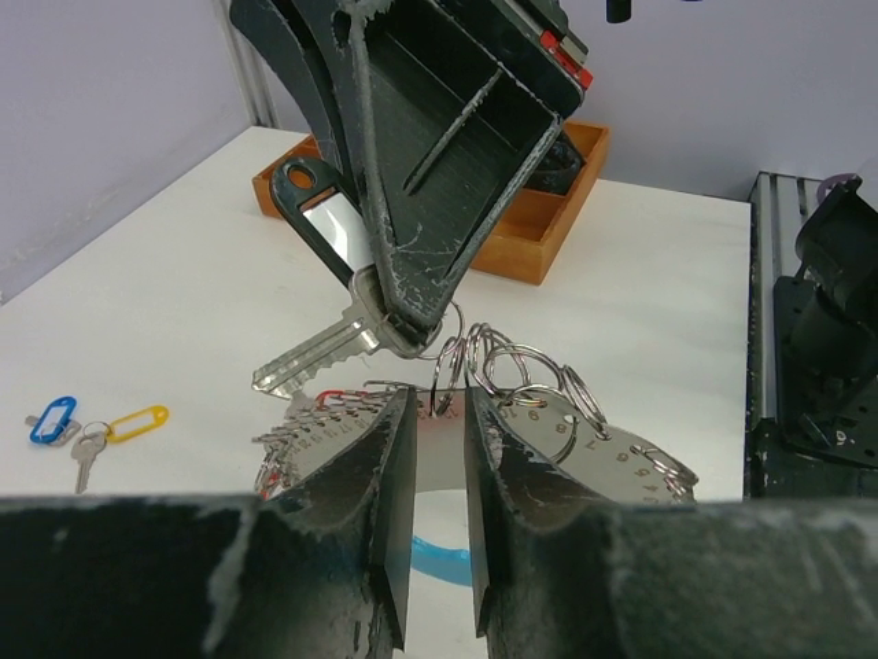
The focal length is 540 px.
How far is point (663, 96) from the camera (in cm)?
63.9
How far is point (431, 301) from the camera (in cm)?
13.2
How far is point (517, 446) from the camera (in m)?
0.099
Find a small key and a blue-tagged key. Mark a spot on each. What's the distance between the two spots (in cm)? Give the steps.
Small key: pixel (89, 445), depth ≈ 41.9 cm
Blue-tagged key: pixel (52, 422), depth ≈ 43.3 cm
Difference in the image plane ≈ 4.3 cm
Depth difference = 43.3 - 41.9 = 1.4 cm
Total distance = √(difference in the image plane² + depth difference²) = √(4.3² + 1.4²) = 4.5 cm
